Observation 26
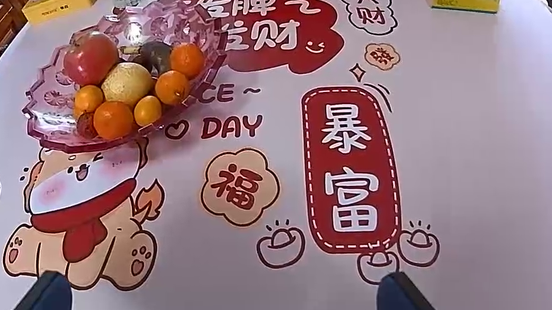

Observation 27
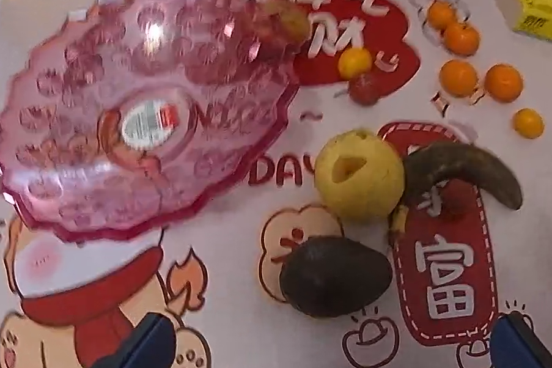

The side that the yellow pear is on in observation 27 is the right.
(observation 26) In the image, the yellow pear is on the left.
